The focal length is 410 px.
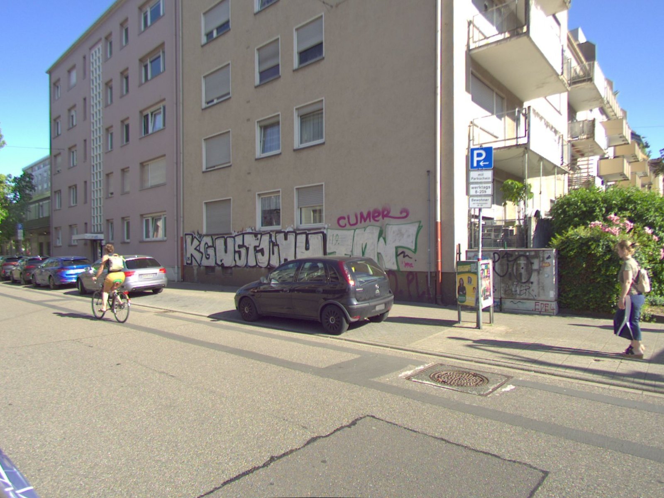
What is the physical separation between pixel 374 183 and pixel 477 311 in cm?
470

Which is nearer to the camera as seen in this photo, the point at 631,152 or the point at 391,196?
the point at 391,196

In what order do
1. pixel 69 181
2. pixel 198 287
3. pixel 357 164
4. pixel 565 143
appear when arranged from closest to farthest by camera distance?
pixel 357 164 → pixel 565 143 → pixel 198 287 → pixel 69 181

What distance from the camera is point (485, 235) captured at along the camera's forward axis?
37.5 feet

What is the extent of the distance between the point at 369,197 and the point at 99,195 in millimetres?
21367

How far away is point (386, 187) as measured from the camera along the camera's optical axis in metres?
12.1

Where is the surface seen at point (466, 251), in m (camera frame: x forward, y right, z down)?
(11.08, 3.56, 0.07)

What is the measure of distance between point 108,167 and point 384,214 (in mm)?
20212

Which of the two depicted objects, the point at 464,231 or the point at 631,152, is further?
the point at 631,152

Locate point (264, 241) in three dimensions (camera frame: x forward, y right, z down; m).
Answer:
(15.56, -2.52, -0.27)

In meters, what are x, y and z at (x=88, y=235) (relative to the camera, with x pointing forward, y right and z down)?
(24.72, -14.81, -0.77)

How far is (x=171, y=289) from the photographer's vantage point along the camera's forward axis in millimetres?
16861

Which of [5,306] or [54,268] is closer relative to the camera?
[5,306]

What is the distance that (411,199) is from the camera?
11.5m

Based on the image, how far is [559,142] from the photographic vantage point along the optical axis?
41.8ft

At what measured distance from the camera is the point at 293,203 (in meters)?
14.5

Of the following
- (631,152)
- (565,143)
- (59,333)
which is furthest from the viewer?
(631,152)

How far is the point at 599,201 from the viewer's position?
986cm

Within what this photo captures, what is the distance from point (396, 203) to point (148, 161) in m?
15.4

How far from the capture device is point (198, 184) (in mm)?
18416

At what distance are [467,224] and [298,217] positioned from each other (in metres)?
5.84

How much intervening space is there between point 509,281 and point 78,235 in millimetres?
28620

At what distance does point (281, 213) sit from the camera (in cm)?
1493
